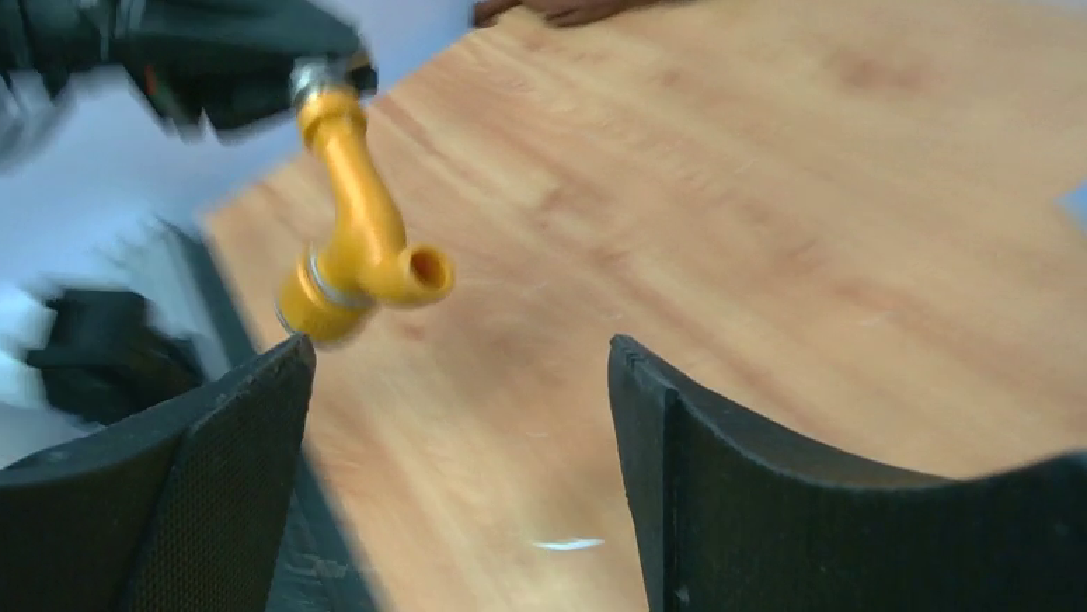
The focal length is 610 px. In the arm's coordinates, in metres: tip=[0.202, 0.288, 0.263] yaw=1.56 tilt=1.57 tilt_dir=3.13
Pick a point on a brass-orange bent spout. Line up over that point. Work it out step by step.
Brass-orange bent spout: at (366, 271)
Spot straight below the gripper: (613, 588)
Error right in the picture ≈ -0.047 m
Error up in the picture ≈ 0.058 m
Picture right, in the arm's axes = (cos(yaw), sin(yaw)) = (cos(1.56), sin(1.56)) = (0.011, 1.000)
Picture up, in the arm's axes = (-sin(yaw), cos(yaw)) = (-1.000, 0.011)
Move = error right × picture right + error up × picture up = -0.047 × (0.011, 1.000) + 0.058 × (-1.000, 0.011) = (-0.059, -0.046) m
Goal = tip + move = (0.202, 0.288) + (-0.059, -0.046) = (0.143, 0.242) m
Distance to move = √((-0.059)² + (-0.046)²) = 0.075 m
Already lined up (within 0.02 m)? 0.075 ≥ 0.02, so no
